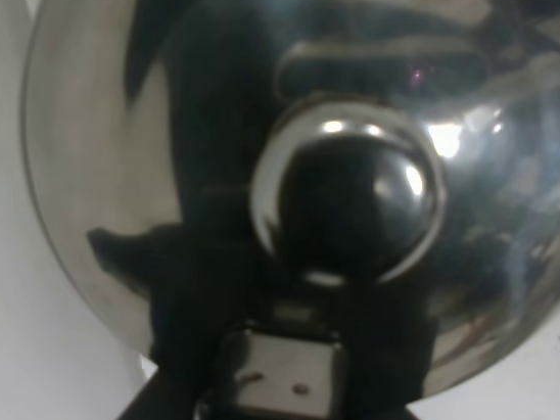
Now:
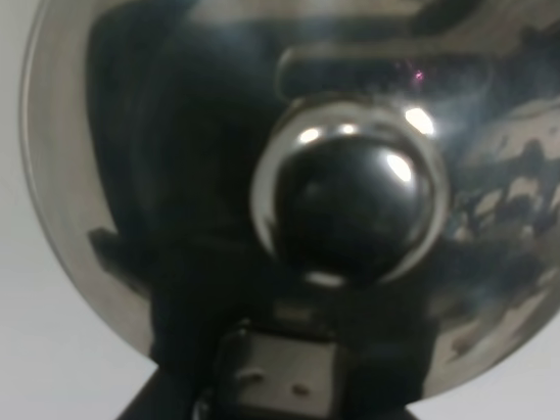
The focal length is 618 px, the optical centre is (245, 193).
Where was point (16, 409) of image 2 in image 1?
out of view
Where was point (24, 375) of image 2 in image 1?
out of view
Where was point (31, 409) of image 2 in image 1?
out of view
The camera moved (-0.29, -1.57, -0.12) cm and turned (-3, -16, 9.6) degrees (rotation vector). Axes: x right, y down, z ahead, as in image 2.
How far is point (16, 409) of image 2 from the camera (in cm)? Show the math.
In image 1: out of view, so can't triangulate
Estimated depth ≈ 26.2 cm
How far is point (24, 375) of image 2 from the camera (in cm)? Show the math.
In image 1: out of view, so can't triangulate
Estimated depth ≈ 26.4 cm
